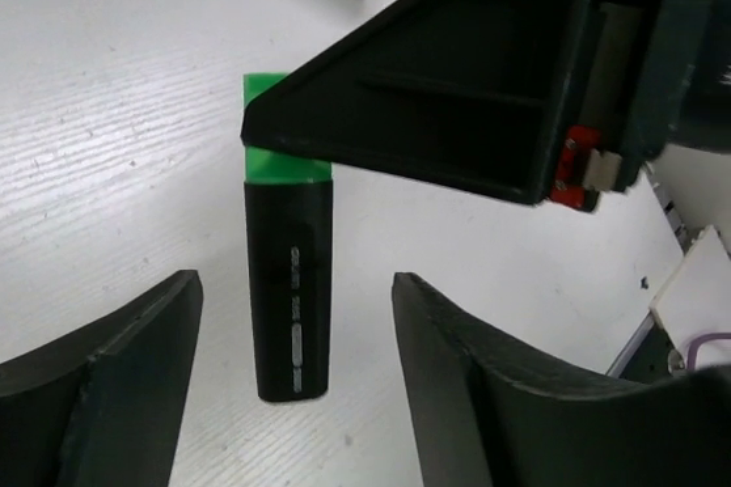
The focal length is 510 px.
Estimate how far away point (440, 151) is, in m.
0.133
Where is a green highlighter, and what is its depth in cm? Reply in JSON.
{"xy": [287, 225], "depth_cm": 15.0}
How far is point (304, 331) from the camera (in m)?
0.160
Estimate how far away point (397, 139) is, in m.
0.136
